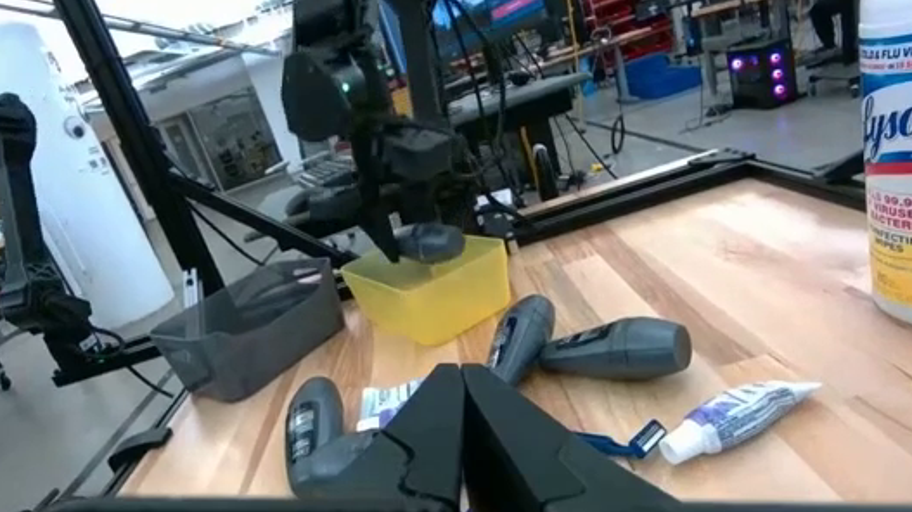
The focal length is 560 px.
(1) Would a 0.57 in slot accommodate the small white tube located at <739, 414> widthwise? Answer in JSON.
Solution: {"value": false}
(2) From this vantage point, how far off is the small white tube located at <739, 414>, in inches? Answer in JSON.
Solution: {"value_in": 12.5}
